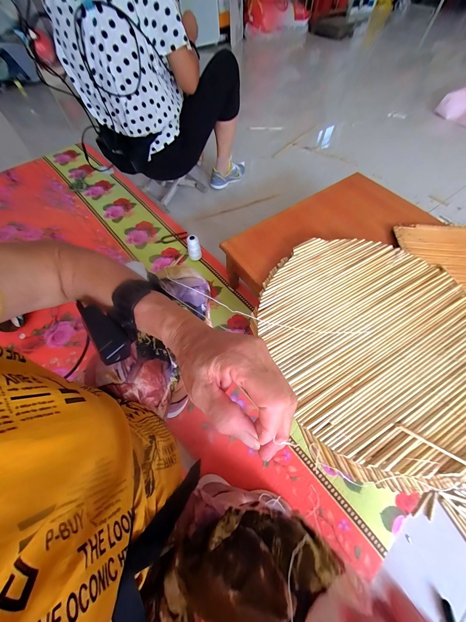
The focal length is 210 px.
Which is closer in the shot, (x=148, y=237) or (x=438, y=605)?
(x=438, y=605)

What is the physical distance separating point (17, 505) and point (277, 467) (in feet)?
1.965

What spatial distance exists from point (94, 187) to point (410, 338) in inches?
53.77

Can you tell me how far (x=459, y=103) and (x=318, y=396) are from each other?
2263mm

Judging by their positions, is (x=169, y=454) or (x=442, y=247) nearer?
(x=169, y=454)

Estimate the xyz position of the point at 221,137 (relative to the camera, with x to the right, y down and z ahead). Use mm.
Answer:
(-49, -735, 910)

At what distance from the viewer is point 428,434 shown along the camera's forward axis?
1.374ft

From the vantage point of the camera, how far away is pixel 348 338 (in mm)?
520

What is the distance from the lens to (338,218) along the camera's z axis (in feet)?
2.347

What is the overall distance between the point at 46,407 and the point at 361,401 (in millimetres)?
529

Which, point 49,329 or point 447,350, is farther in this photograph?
point 49,329

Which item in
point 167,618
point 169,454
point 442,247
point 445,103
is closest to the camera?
point 167,618

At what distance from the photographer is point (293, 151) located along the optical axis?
1.292 meters

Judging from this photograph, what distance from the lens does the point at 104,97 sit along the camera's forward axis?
0.628m

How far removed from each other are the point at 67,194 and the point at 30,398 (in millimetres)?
1193

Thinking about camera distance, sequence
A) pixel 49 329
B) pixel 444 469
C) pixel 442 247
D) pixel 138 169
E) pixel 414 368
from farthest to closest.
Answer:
pixel 138 169 > pixel 49 329 > pixel 442 247 > pixel 414 368 > pixel 444 469

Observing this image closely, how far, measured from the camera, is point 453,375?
1.536 feet

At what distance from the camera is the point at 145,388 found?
386mm

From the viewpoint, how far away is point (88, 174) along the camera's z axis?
3.328 ft

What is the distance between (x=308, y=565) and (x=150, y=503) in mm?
202

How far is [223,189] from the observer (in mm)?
1115

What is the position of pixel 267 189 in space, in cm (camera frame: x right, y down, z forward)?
(18.4, -64.9, 115.1)

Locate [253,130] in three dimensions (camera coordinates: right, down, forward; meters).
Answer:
(0.124, -1.102, 1.309)
